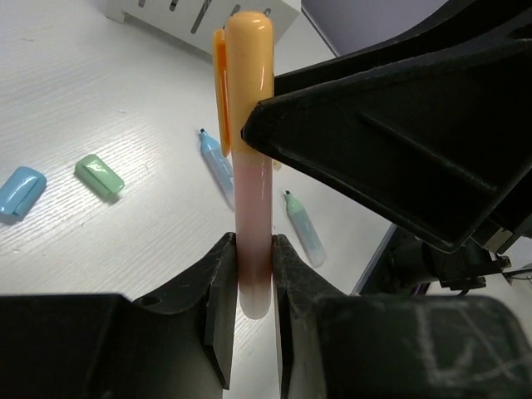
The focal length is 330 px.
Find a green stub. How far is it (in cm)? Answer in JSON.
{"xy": [93, 172], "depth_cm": 29.4}
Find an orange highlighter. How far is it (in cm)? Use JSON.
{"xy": [243, 46], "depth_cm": 9.4}
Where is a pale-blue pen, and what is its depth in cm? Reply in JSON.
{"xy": [219, 164], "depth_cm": 37.8}
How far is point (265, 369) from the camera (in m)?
0.34
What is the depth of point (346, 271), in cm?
44.8
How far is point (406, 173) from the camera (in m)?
0.11
